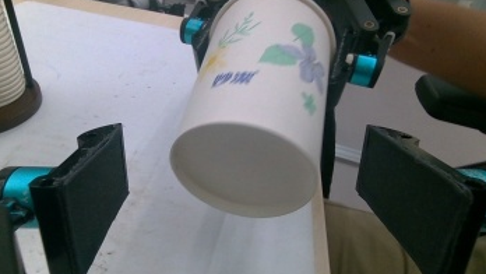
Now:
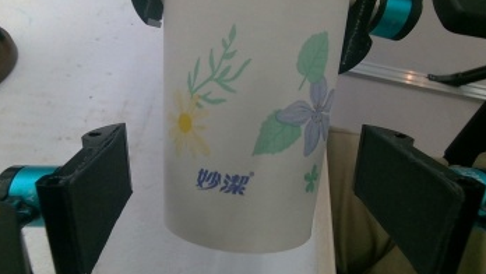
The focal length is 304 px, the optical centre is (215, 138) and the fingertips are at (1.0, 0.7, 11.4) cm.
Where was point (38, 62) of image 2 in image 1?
[59, 109]
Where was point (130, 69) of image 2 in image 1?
[142, 123]
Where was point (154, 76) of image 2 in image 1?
[165, 131]
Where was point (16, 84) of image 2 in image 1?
[35, 126]
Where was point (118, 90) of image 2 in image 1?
[129, 140]
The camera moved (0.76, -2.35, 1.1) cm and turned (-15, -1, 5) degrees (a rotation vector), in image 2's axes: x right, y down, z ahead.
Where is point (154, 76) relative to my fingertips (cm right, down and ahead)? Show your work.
Same point in image 1: (165, 131)
Lens distortion: small
With the camera's turn undone = (165, 131) rotated by (15, 1, -5) degrees = (165, 54)
Shift in y = 54 - 76 = -22 px
Pixels from centre = 54 - 138 = -84 px
Depth = (focal length × move down - pixels from centre × move ahead) / shift = (304 × (-2.35) - (-84) × 1.1) / (-22) = (-714.4 - (-92.4)) / (-22) = -622 / (-22) = 28.3 cm
Right of the camera = (x - centre x) × depth / focal length = (154 - 215) × 28.3 / 304 = -5.7 cm
Down from the camera = (y - centre y) × depth / focal length = (76 - 138) × 28.3 / 304 = -5.8 cm
From the fingertips = (right, down, depth) - fingertips = (-5.7, -5.8, 28.3) - (1.0, 0.7, 11.4) = (-6.7, -6.5, 16.9) cm
Between the fingers? no
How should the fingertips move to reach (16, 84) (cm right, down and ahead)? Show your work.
Same point in image 1: (35, 126)
Lens distortion: small
With the camera's turn undone = (35, 126) rotated by (15, 1, -5) degrees = (31, 61)
Shift in y = 61 - 84 = -23 px
Pixels from centre = 61 - 138 = -77 px
Depth = (focal length × move down - pixels from centre × move ahead) / shift = (304 × (-2.35) - (-77) × 1.1) / (-23) = (-714.4 - (-84.7)) / (-23) = -629.7 / (-23) = 27.4 cm
Right of the camera ≈ -18.2 cm
Down from the camera ≈ -4.9 cm
From the fingertips = (right, down, depth) - fingertips = (-18.2, -4.9, 27.4) - (1.0, 0.7, 11.4) = (-19.2, -5.6, 16.0) cm
Between the fingers? no
